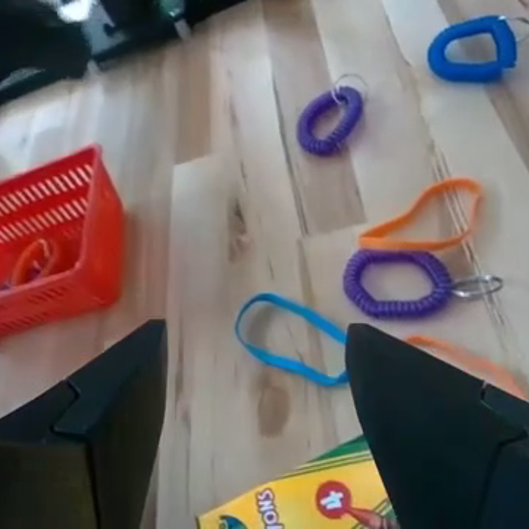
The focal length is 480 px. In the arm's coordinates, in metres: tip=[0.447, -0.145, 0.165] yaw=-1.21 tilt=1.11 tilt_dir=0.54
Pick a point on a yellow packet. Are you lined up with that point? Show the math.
Yellow packet: at (306, 501)
Where the gripper would land, going straight down: (339, 506)
Gap right in the picture ≈ -0.014 m
Gap up in the picture ≈ 0.003 m
Picture right, in the arm's axes = (cos(yaw), sin(yaw)) = (cos(-1.21), sin(-1.21)) = (0.353, -0.936)
Picture up, in the arm's axes = (-sin(yaw), cos(yaw)) = (0.936, 0.353)
Move = gap right × picture right + gap up × picture up = -0.014 × (0.353, -0.936) + 0.003 × (0.936, 0.353) = (-0.002, 0.014) m
Goal = tip + move = (0.447, -0.145) + (-0.002, 0.014) = (0.445, -0.131) m
Distance to move = √((-0.002)² + 0.014²) = 0.014 m
Lined up (within 0.02 m)? 0.014 < 0.02, so yes
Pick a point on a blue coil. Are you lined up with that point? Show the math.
Blue coil: at (473, 49)
Where the gripper would land, going straight down: (339, 506)
Gap right in the picture ≈ 0.142 m
Gap up in the picture ≈ 0.265 m
Picture right, in the arm's axes = (cos(yaw), sin(yaw)) = (cos(-1.21), sin(-1.21)) = (0.353, -0.936)
Picture up, in the arm's axes = (-sin(yaw), cos(yaw)) = (0.936, 0.353)
Move = gap right × picture right + gap up × picture up = 0.142 × (0.353, -0.936) + 0.265 × (0.936, 0.353) = (0.298, -0.039) m
Goal = tip + move = (0.447, -0.145) + (0.298, -0.039) = (0.745, -0.184) m
Distance to move = √(0.298² + (-0.039)²) = 0.301 m
Lined up (within 0.02 m)? 0.301 ≥ 0.02, so no
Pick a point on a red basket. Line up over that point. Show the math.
Red basket: at (21, 243)
Where the gripper would land, going straight down: (339, 506)
Gap right in the picture ≈ -0.227 m
Gap up in the picture ≈ 0.226 m
Picture right, in the arm's axes = (cos(yaw), sin(yaw)) = (cos(-1.21), sin(-1.21)) = (0.353, -0.936)
Picture up, in the arm's axes = (-sin(yaw), cos(yaw)) = (0.936, 0.353)
Move = gap right × picture right + gap up × picture up = -0.227 × (0.353, -0.936) + 0.226 × (0.936, 0.353) = (0.131, 0.292) m
Goal = tip + move = (0.447, -0.145) + (0.131, 0.292) = (0.578, 0.147) m
Distance to move = √(0.131² + 0.292²) = 0.320 m
Lined up to begin with (within 0.02 m)? 0.320 ≥ 0.02, so no
